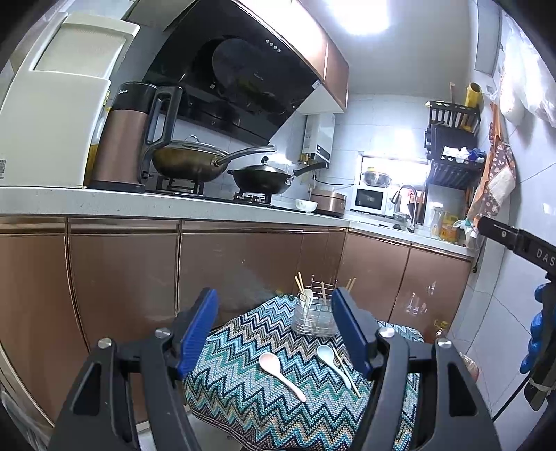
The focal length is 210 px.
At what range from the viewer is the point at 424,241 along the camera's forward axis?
107.5 centimetres

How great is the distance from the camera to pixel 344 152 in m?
1.957

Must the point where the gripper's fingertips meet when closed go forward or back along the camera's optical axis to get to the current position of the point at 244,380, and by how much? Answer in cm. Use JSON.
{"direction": "forward", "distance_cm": 23.4}

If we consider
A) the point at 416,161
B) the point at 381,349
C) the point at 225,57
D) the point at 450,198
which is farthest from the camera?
the point at 416,161

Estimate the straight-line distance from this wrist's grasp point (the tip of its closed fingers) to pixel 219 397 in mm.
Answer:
356

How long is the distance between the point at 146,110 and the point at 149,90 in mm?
52

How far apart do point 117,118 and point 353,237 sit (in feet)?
4.582

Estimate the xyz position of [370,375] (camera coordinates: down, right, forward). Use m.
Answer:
(0.056, 0.037, 0.064)

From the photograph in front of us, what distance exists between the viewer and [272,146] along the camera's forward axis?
589 millimetres

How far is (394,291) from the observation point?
118.9 centimetres

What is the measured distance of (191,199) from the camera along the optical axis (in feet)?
1.493

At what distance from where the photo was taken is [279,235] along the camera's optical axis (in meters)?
0.764

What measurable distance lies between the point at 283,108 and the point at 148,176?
3.173ft

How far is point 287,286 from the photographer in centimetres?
89.9

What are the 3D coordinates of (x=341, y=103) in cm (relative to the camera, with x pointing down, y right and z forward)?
(-97.5, 49.8, 133.1)

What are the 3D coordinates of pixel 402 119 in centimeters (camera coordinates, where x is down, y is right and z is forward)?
(-111.9, 124.6, 159.5)

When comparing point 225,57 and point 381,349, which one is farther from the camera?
point 225,57

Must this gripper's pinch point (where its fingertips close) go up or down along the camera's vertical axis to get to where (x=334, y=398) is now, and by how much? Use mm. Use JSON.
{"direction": "down", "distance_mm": 305}

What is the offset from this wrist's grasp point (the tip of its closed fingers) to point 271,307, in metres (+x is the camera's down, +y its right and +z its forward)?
(0.230, -0.011, 0.603)

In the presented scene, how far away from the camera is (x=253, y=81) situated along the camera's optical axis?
2.674ft

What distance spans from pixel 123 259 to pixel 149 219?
10.1 centimetres

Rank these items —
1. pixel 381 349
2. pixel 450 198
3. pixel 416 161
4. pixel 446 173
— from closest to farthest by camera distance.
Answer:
pixel 381 349, pixel 446 173, pixel 450 198, pixel 416 161

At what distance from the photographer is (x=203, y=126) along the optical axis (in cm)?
99.7

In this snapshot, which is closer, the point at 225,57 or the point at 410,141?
the point at 225,57

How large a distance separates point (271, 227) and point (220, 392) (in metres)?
0.529

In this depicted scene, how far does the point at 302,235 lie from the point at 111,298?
73.9 centimetres

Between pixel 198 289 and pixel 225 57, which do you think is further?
pixel 225 57
